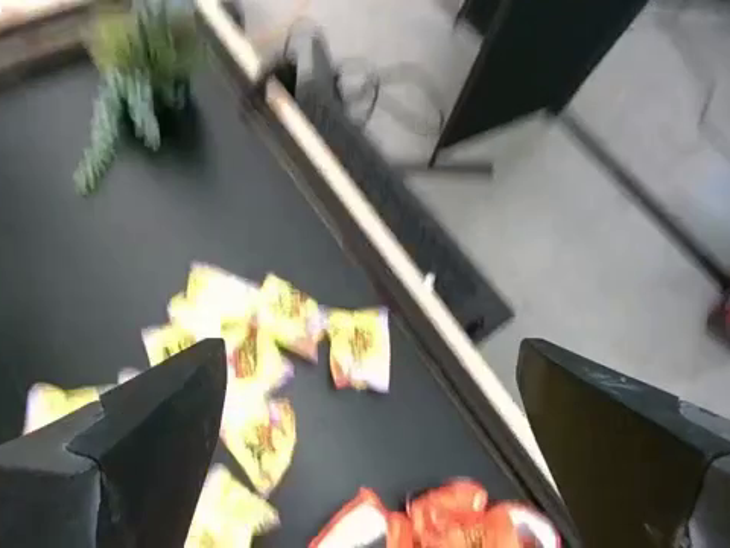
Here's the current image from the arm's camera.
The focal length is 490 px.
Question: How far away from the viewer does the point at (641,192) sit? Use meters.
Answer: 1.761 m.

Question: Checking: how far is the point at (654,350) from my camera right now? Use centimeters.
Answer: 153.1 cm.

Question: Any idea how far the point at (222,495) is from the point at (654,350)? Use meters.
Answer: 1.498 m.

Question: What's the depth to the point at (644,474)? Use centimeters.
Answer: 7.2 cm.

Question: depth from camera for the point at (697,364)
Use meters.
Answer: 1.541 m.

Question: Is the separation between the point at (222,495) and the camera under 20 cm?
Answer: No.

